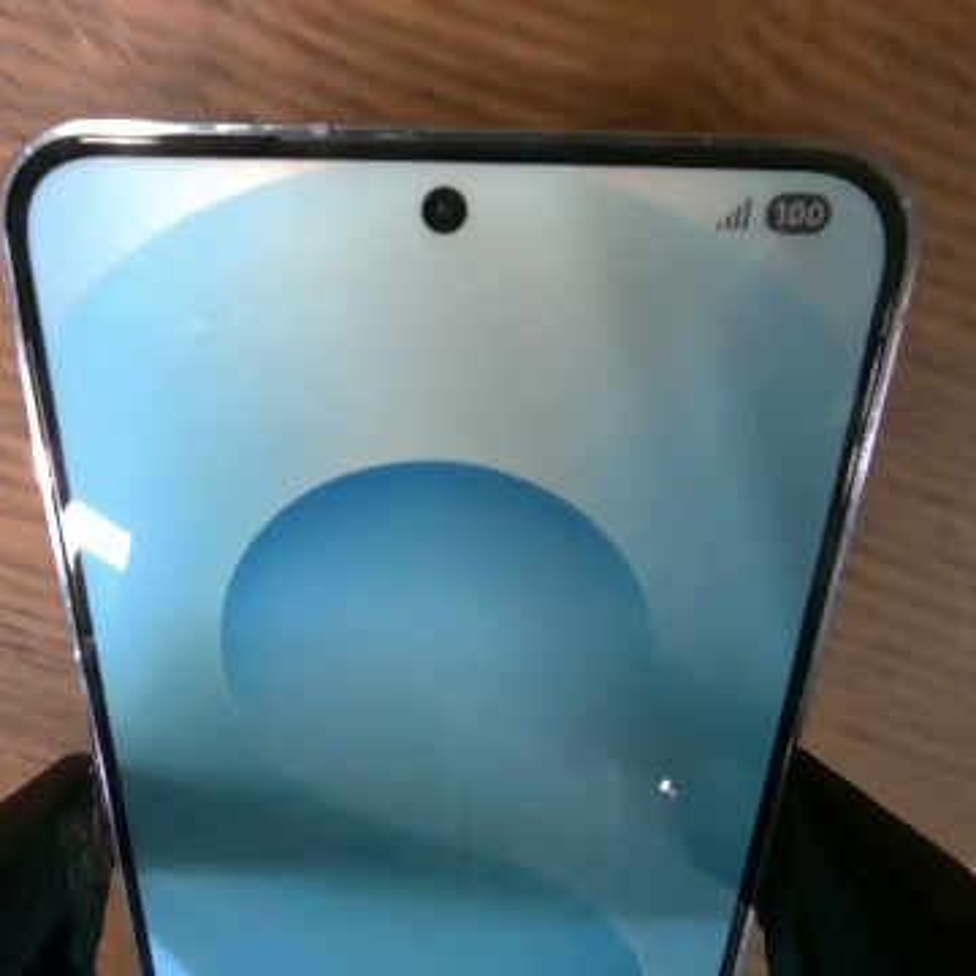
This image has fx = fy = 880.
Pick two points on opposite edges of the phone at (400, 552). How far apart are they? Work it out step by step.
Actual size ~ 7.0 cm
Opposite edges: (55, 547), (839, 559)
Apparent size = sqrt((839 - 55)**2 + (559 - 547)**2) = 784 px
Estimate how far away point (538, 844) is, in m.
0.090
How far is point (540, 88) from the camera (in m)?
0.070
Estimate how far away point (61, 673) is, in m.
0.097
